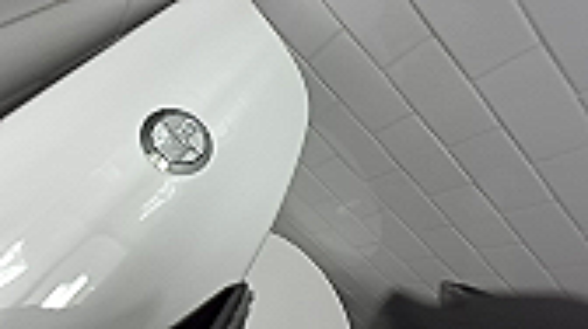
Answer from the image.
Can you work out the 3D position of the lid relative to the camera? Please use x right, y down, z forward and give the numbers in cm. (0.6, 27.0, 70.8)
From the gripper camera's point of view, where exactly is the round flush button? Please answer with x, y, z in cm using the axes x right, y down, z forward. (-9.3, -2.6, 25.7)
